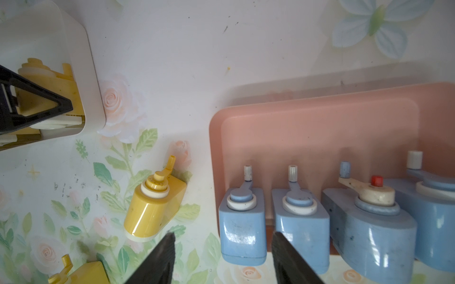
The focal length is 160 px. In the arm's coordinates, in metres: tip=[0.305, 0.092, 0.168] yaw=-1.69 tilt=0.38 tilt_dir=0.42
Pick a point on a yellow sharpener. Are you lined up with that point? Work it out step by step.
Yellow sharpener: at (157, 198)
Going straight down, the gripper lands at: (243, 171)
Offset right in the image: about -0.104 m
Offset up in the image: about -0.025 m
Image right, in the arm's axes = (cos(yaw), sin(yaw)) = (cos(-1.69), sin(-1.69)) = (-0.119, -0.993)
Image up, in the arm's axes = (-sin(yaw), cos(yaw)) = (0.993, -0.119)
Move = offset right * image right + offset up * image up = -0.104 * (-0.119, -0.993) + (-0.025) * (0.993, -0.119) = (-0.012, 0.106) m
New position = tip + move = (0.305, 0.092) + (-0.012, 0.106) = (0.293, 0.198) m
Length of the move = sqrt((-0.012)^2 + 0.106^2) = 0.107 m
Lined up (within 0.02 m)? 0.107 >= 0.02, so no
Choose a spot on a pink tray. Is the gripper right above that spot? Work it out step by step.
Pink tray: at (364, 128)
Going straight down, the gripper lands at: (243, 171)
Offset right in the image: about 0.155 m
Offset up in the image: about 0.060 m
Image right, in the arm's axes = (cos(yaw), sin(yaw)) = (cos(-1.69), sin(-1.69)) = (-0.119, -0.993)
Image up, in the arm's axes = (-sin(yaw), cos(yaw)) = (0.993, -0.119)
Move = offset right * image right + offset up * image up = 0.155 * (-0.119, -0.993) + 0.060 * (0.993, -0.119) = (0.041, -0.161) m
New position = tip + move = (0.305, 0.092) + (0.041, -0.161) = (0.346, -0.069) m
Length of the move = sqrt(0.041^2 + (-0.161)^2) = 0.166 m
Lined up (within 0.02 m)? 0.166 >= 0.02, so no
